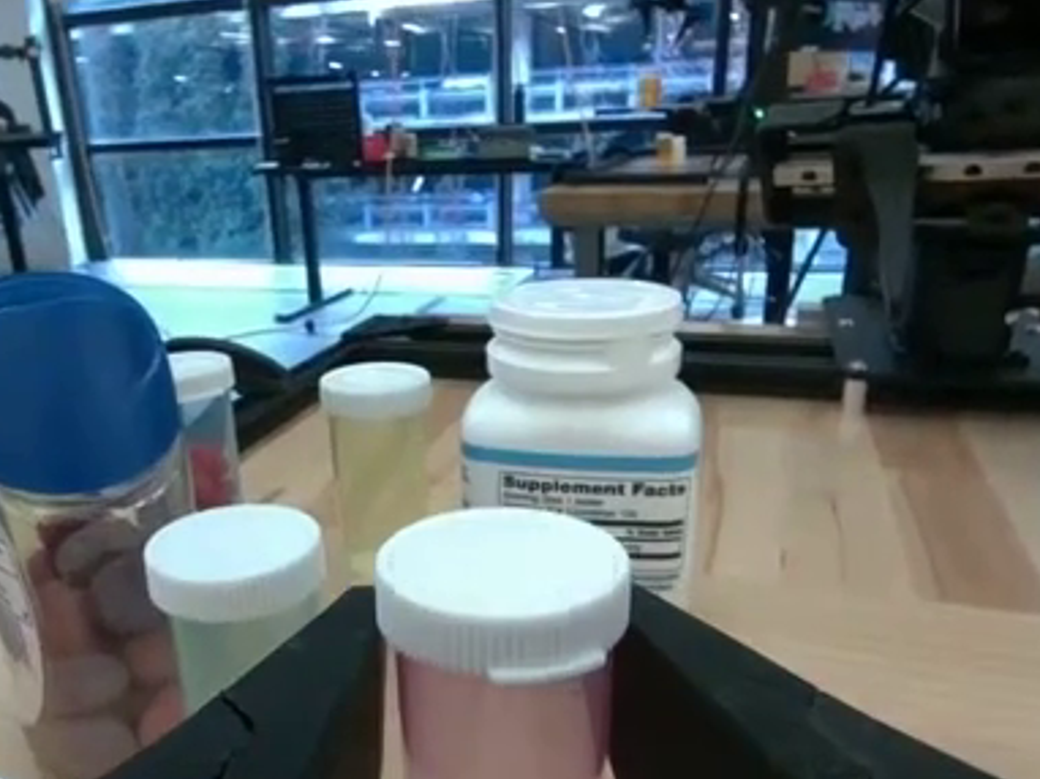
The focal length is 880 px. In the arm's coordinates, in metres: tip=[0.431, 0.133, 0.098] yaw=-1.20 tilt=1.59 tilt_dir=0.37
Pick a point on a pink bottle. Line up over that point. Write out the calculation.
Pink bottle: at (496, 706)
Where the gripper would land: (485, 622)
Offset right in the picture ≈ -0.001 m
Offset up in the picture ≈ -0.023 m
Picture right, in the arm's axes = (cos(yaw), sin(yaw)) = (cos(-1.20), sin(-1.20)) = (0.362, -0.932)
Picture up, in the arm's axes = (-sin(yaw), cos(yaw)) = (0.932, 0.362)
Move = offset right × picture right + offset up × picture up = -0.001 × (0.362, -0.932) + (-0.023) × (0.932, 0.362) = (-0.022, -0.007) m
Goal = tip + move = (0.431, 0.133) + (-0.022, -0.007) = (0.409, 0.126) m
Length of the move = √((-0.022)² + (-0.007)²) = 0.023 m
Lined up already (within 0.02 m)? 0.023 ≥ 0.02, so no
